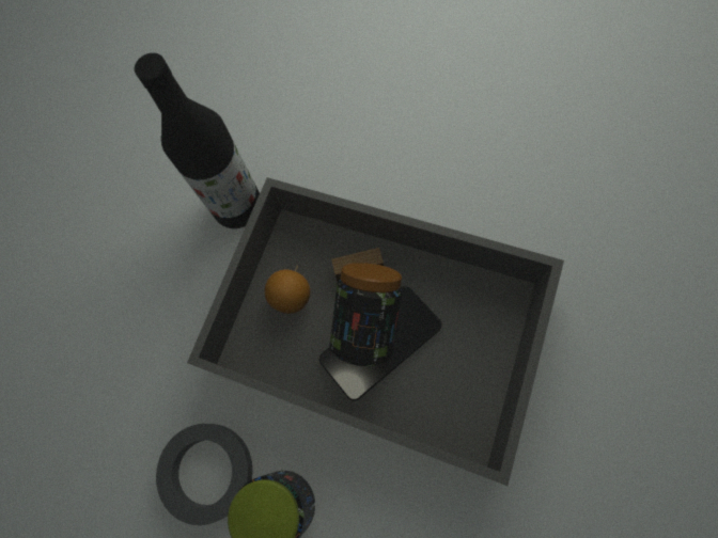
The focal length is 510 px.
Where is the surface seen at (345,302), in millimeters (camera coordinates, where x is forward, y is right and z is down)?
(580, -16, 38)

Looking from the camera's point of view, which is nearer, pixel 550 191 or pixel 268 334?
pixel 268 334

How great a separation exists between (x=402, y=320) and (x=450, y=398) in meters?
0.112

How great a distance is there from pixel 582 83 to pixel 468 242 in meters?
0.340

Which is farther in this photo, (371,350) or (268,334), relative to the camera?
(268,334)

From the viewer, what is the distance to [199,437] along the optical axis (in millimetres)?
620

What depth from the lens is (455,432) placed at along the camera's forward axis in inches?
24.85

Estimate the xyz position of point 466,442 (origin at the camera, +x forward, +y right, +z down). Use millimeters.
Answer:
(627, 128, 208)

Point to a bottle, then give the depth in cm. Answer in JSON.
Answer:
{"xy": [200, 146], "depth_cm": 54.3}

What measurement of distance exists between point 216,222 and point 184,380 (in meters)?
0.230

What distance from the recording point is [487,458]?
0.621 m

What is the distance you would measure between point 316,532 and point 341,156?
505 millimetres

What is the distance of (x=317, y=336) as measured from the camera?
2.213ft

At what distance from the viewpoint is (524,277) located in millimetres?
676

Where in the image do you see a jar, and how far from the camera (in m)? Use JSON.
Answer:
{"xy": [365, 314], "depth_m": 0.573}

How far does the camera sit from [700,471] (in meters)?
0.612

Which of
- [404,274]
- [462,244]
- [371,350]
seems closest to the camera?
[371,350]

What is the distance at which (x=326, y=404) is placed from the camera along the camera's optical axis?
64.7 cm

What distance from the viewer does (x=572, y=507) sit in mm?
605
